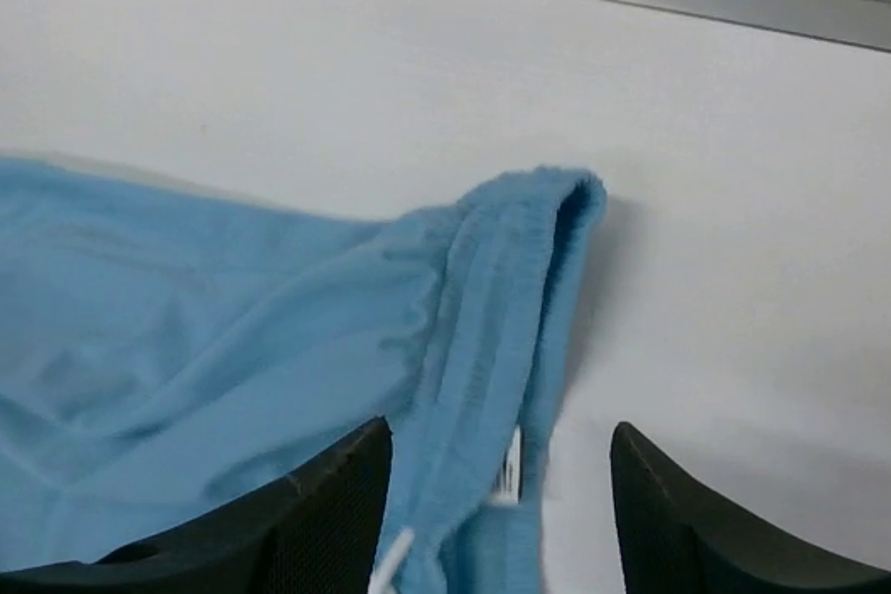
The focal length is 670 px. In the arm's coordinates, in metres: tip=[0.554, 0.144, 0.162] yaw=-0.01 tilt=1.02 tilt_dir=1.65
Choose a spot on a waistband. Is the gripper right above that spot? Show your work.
Waistband: at (510, 255)
Where the gripper would land: (563, 442)
Error right in the picture ≈ -0.017 m
Error up in the picture ≈ 0.072 m
Picture right, in the arm's axes = (cos(yaw), sin(yaw)) = (cos(-0.01), sin(-0.01)) = (1.000, -0.010)
Picture up, in the arm's axes = (-sin(yaw), cos(yaw)) = (0.010, 1.000)
Move = error right * picture right + error up * picture up = -0.017 * (1.000, -0.010) + 0.072 * (0.010, 1.000) = (-0.016, 0.072) m
New position = tip + move = (0.554, 0.144) + (-0.016, 0.072) = (0.538, 0.216) m
Distance to move = sqrt((-0.016)^2 + 0.072^2) = 0.074 m
Lined up (within 0.02 m)? 0.074 >= 0.02, so no
